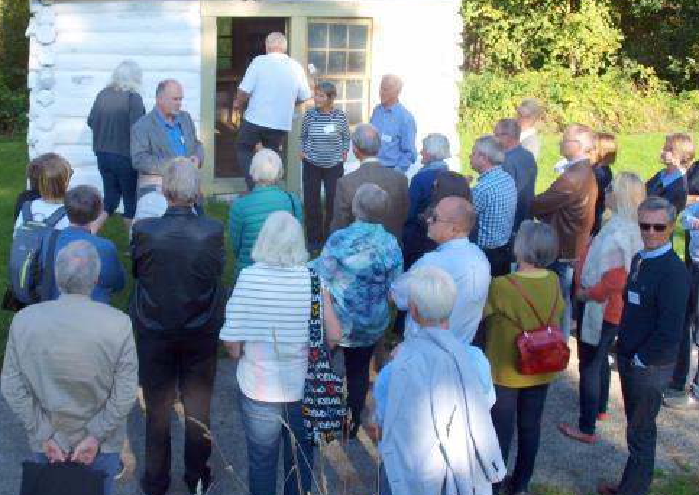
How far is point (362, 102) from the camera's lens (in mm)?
11925

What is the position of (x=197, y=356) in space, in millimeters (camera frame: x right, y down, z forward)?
(-815, 586, 5086)

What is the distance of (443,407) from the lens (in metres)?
3.85

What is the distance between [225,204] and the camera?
11.2 metres

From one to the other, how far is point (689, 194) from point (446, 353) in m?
5.07

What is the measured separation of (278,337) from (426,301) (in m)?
0.94

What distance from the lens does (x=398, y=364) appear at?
12.8ft

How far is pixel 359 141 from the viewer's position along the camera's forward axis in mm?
6833

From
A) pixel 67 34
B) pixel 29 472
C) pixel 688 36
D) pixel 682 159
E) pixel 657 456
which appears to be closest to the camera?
pixel 29 472

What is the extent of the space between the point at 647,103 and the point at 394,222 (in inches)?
626

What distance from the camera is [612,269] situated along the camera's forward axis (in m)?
5.86

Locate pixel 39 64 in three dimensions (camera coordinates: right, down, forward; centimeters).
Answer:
(-347, -205, 1049)

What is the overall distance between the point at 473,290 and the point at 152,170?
3701 mm

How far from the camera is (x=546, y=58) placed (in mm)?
22461

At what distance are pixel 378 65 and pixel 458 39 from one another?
1059mm

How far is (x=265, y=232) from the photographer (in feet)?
14.8

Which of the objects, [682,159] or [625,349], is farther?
[682,159]

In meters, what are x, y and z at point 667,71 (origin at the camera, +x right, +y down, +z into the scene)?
(7.90, -4.37, 23.94)

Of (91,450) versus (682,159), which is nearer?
(91,450)

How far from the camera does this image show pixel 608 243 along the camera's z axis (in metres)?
5.90

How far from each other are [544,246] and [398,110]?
409 centimetres

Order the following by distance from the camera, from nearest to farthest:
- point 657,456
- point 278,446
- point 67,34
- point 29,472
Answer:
point 29,472
point 278,446
point 657,456
point 67,34
